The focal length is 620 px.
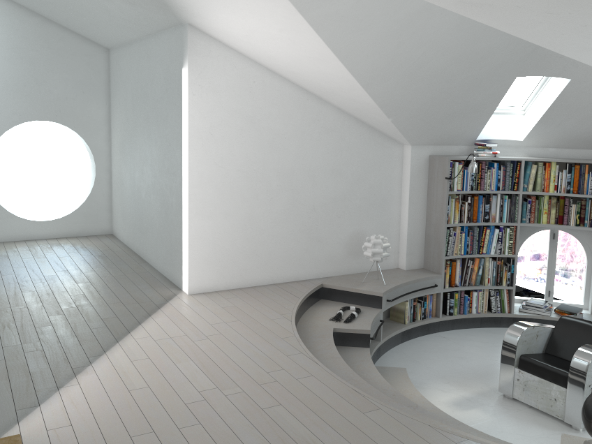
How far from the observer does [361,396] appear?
13.2 feet

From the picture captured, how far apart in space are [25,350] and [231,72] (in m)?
3.06

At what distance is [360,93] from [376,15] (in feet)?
3.96

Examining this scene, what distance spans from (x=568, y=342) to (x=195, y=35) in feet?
14.6

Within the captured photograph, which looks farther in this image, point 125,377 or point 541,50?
point 541,50

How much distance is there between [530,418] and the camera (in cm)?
522

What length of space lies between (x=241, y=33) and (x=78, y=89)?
403 cm

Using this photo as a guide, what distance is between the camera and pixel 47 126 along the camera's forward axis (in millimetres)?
12119

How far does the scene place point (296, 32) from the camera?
15.7ft

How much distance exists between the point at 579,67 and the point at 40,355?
17.8 ft

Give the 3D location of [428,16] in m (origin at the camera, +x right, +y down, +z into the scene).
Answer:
(1.04, -1.61, 4.76)

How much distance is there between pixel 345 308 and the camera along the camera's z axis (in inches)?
249

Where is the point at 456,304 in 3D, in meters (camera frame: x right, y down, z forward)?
(1.90, 0.98, 7.31)

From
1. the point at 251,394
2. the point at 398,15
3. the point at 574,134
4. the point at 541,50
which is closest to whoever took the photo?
the point at 251,394

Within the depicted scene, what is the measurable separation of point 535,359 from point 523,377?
0.20 meters

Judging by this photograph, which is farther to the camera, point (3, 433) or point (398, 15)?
point (398, 15)

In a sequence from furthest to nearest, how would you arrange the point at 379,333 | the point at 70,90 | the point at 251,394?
the point at 70,90
the point at 379,333
the point at 251,394

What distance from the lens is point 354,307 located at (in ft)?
20.8

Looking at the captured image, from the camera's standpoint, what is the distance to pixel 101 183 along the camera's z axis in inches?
350

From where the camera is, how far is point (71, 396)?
4.00 meters

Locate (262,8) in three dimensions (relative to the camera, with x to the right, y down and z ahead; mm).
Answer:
(-246, -1588, 4548)

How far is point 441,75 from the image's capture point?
568cm

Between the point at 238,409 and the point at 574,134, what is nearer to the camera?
the point at 238,409
